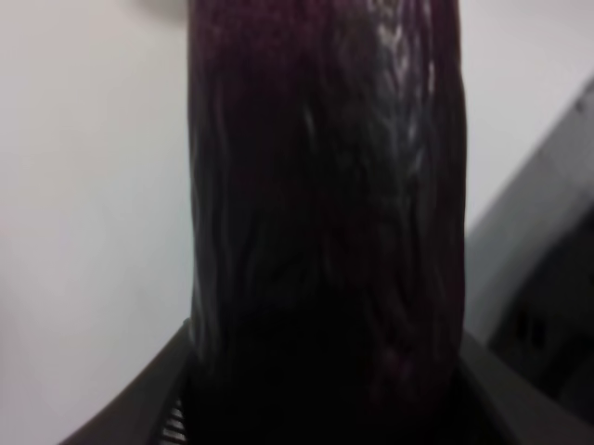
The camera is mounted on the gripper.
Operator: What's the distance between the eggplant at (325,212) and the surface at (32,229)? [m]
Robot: ~0.219 m
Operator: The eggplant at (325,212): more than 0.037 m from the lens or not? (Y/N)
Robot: Y
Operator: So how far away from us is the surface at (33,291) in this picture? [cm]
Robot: ~25.8 cm
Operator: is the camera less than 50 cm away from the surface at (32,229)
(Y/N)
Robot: Y
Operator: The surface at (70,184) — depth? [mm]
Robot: ~254 mm
